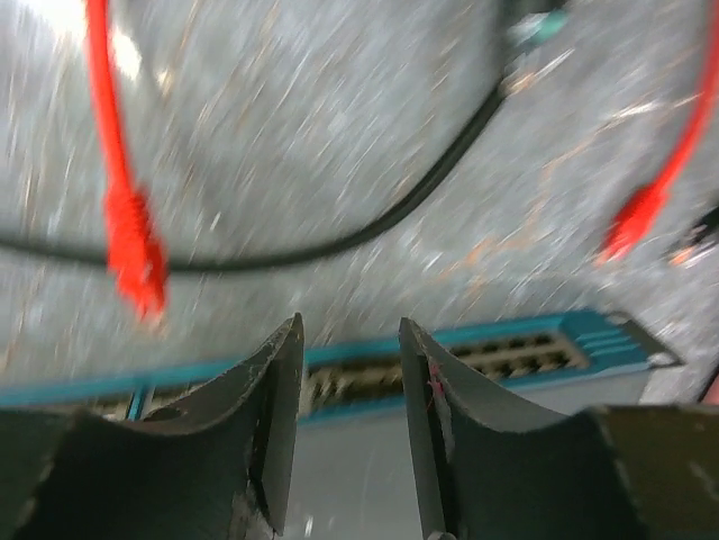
Input: Would you say the point at [230, 314] sits under 84 mm away from the camera? Reply YES or NO.
Output: NO
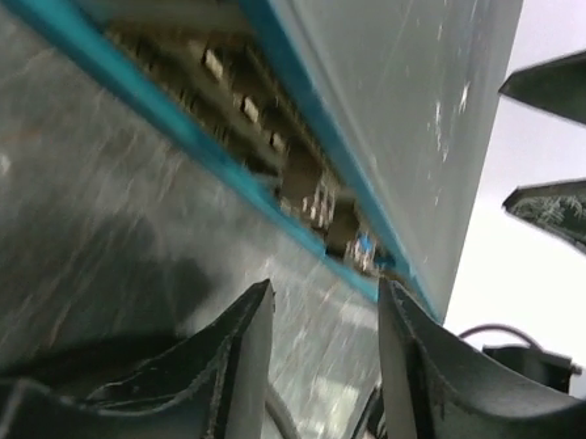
Input: Would you say the point at [462, 405] sits under 100 mm away from the camera? Reply YES or NO.
Output: YES
